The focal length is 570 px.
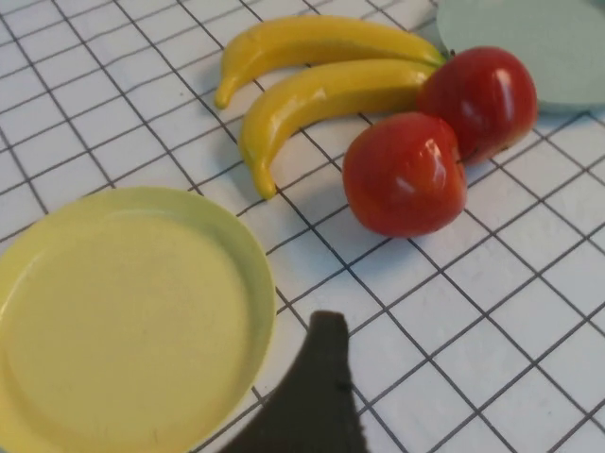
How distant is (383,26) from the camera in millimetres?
459

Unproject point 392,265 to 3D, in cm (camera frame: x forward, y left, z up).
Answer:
(37.4, -6.2, -2.1)

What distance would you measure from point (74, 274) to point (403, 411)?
0.227 metres

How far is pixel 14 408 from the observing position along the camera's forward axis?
33.2 cm

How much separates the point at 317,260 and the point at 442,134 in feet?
0.372

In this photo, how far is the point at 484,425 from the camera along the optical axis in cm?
31.9

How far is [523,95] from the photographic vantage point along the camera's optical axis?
36.4 cm

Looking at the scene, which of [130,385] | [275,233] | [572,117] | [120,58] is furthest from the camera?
[120,58]

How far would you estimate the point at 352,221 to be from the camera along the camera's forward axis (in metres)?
0.394

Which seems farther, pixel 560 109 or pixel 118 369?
pixel 560 109

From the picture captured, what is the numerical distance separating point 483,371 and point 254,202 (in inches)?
7.36

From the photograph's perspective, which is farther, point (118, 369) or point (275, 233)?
point (275, 233)

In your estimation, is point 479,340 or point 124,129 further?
point 124,129

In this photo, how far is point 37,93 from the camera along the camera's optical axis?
47.4cm

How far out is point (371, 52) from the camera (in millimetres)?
456

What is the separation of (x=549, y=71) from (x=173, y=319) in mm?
340

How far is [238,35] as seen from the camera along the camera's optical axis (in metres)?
0.457

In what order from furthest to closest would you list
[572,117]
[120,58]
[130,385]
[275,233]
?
[120,58] > [572,117] > [275,233] > [130,385]

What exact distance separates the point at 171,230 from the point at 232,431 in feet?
0.468

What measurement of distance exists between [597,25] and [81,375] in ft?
1.570

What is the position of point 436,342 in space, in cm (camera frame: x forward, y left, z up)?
(34.5, -8.3, -6.5)

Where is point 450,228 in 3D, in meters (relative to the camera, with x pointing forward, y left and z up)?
(0.385, -0.102, 0.004)

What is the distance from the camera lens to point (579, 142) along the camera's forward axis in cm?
41.6
